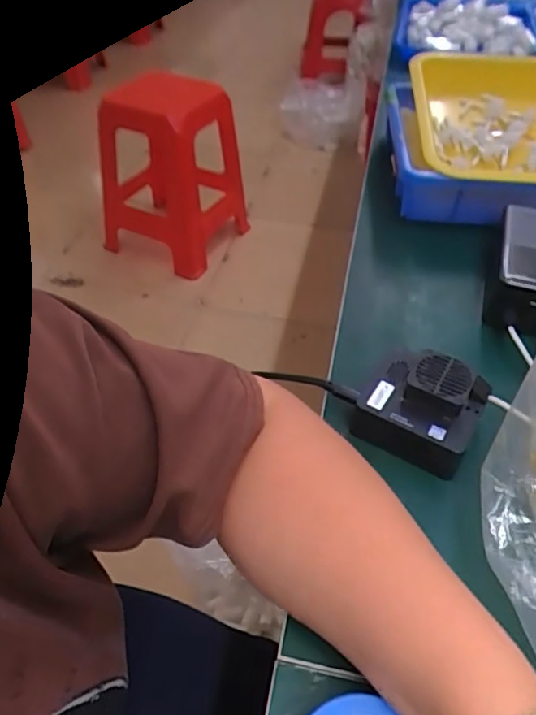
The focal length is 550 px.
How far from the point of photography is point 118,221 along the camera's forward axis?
1.690m

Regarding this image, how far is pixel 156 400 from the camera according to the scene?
271 mm

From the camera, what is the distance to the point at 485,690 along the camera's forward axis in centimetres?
20.6

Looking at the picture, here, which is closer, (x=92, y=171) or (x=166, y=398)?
(x=166, y=398)

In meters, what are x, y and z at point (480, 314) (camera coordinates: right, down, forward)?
(0.190, -0.039, 0.493)

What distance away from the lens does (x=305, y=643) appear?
29.9 centimetres

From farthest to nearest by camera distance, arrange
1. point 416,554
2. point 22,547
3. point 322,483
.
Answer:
point 322,483
point 416,554
point 22,547

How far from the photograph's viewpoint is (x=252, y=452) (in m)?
0.304

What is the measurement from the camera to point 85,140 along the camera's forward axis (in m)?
1.570

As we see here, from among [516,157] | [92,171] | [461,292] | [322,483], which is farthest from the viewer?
[92,171]

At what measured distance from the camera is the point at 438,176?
1.777 feet

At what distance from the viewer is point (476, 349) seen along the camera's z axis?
1.579 ft

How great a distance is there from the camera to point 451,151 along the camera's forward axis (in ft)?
1.955

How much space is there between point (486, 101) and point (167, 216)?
1.165 metres

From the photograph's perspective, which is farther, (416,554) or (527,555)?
(527,555)

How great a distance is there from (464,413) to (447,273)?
0.218 meters

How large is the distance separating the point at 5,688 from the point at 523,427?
1.043 ft

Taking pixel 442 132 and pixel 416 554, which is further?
pixel 442 132

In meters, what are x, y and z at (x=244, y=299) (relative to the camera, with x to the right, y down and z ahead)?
(-0.069, -0.174, 1.654)

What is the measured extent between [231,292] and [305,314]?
262 mm

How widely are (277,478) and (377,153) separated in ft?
1.837

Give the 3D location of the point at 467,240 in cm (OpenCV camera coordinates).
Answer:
(20.3, -11.9, 56.2)

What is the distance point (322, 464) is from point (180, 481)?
78 mm
